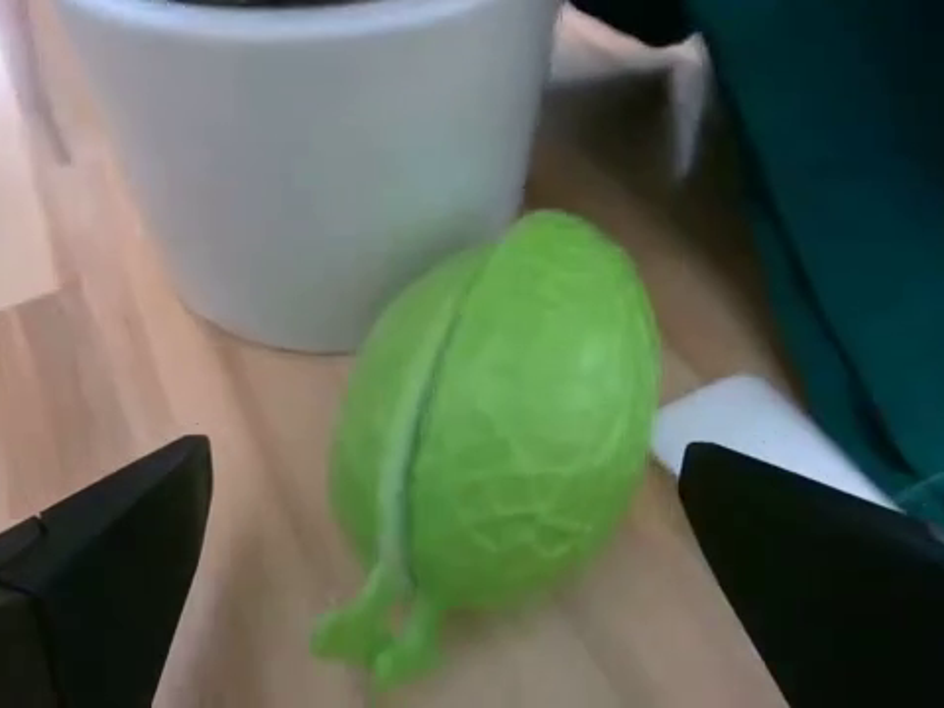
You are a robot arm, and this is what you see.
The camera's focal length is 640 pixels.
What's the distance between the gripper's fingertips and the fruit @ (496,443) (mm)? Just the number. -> 23
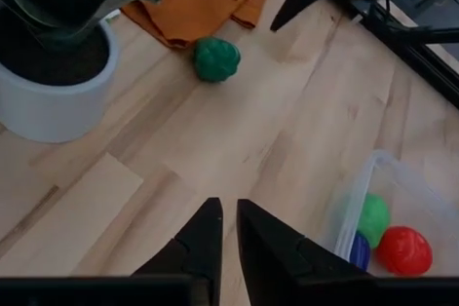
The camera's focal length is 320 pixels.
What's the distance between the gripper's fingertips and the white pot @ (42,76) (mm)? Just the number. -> 171
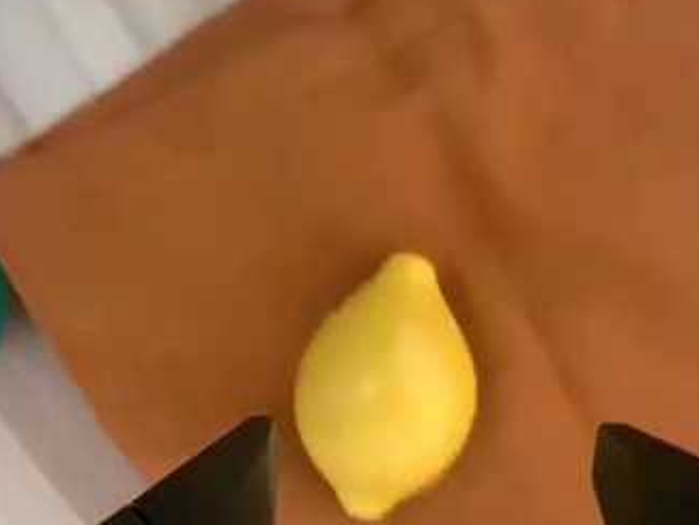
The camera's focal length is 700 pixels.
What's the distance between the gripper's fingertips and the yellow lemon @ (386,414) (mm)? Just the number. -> 52
